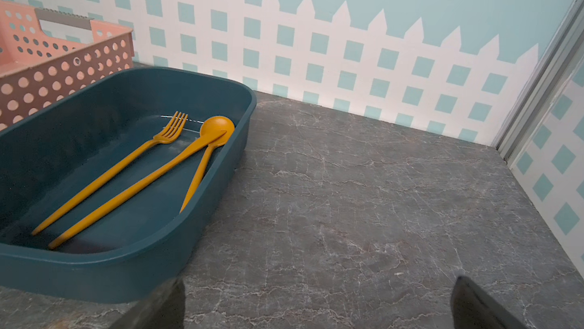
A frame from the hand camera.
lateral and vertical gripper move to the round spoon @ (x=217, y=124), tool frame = left: 12 cm and down: 5 cm
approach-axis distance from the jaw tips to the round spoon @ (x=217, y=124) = 25 cm
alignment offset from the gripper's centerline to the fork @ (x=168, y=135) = left: 18 cm and down: 6 cm
